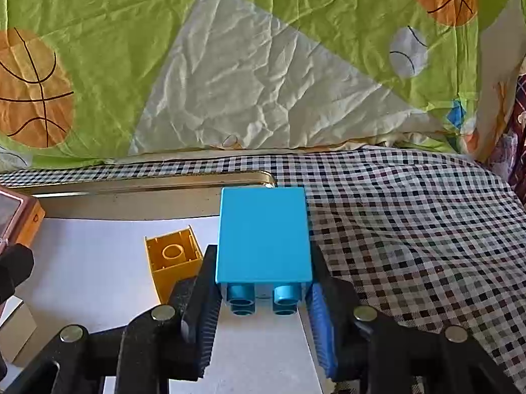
The real-world width of the blue block located at <264, 242> is close to 3.0 cm.
